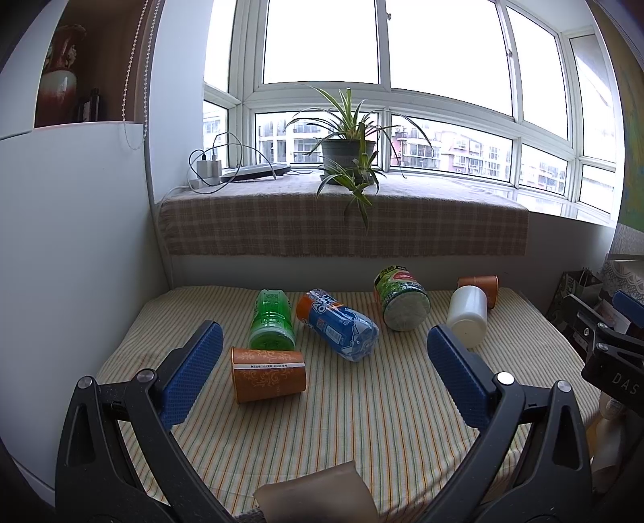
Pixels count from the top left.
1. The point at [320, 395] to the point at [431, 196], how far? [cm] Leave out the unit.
45
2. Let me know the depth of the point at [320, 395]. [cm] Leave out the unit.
28
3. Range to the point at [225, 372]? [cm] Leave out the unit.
31
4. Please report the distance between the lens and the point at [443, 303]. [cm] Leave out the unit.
47
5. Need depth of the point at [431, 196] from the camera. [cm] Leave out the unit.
50
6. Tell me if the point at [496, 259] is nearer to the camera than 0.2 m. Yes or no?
No.
